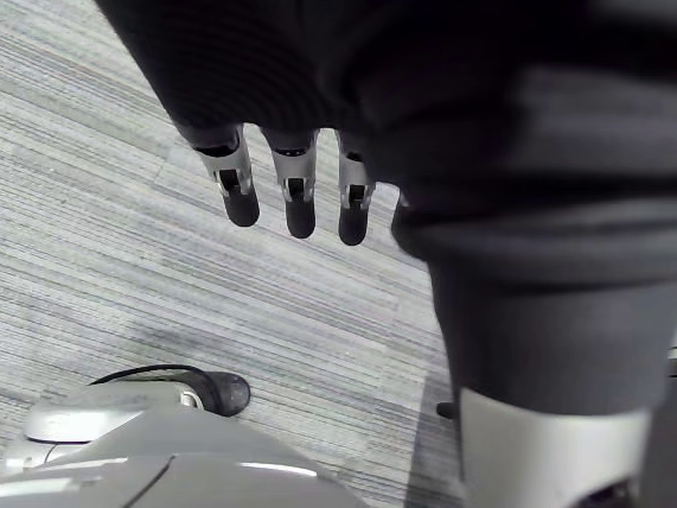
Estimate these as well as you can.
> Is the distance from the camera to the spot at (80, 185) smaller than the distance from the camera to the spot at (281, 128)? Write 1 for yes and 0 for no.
0
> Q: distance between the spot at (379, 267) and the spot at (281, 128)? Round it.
60 cm
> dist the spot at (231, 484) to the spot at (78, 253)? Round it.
55 cm
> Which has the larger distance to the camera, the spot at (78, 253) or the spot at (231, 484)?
The spot at (78, 253)
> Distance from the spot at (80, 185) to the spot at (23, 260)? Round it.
13 cm
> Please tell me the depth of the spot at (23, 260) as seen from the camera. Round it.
49 cm
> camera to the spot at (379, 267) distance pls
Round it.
68 cm
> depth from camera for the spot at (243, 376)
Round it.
54 cm
